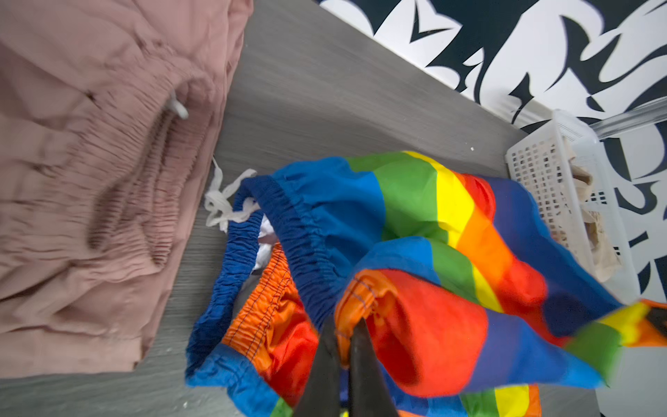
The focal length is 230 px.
Q: Checking: how far is the surface at x=379, y=38 from the white drawstring at x=223, y=202?
Options: 2.332 m | 0.359 m | 0.670 m | 1.250 m
A: 0.359 m
Q: Check whether the distance from the camera to the white drawstring at x=223, y=202 exceeds 0.09 m.
Options: Yes | No
A: Yes
Q: 0.2 m — is the surface at x=379, y=38 closer than that to the camera?
Options: Yes | No
A: No
Q: For this image, is the surface at x=227, y=116 less than 0.1 m away from the camera?
Options: No | Yes
A: No
Q: Tell me by how much the surface at x=369, y=121 is farther from the camera than the surface at x=244, y=37.
Options: 0.076 m | 0.109 m | 0.157 m | 0.226 m
A: 0.076 m
Q: Kindly provide the distance between the surface at x=589, y=392 and the surface at x=206, y=195.
Options: 0.841 m | 1.263 m
A: 0.841 m
Q: Guess how far the surface at x=206, y=195 is from the lens.
Options: 0.357 m | 0.203 m | 0.626 m
A: 0.203 m
Q: Depth estimate for the surface at x=205, y=162, please.
Options: 0.129 m | 0.205 m | 0.081 m
A: 0.205 m
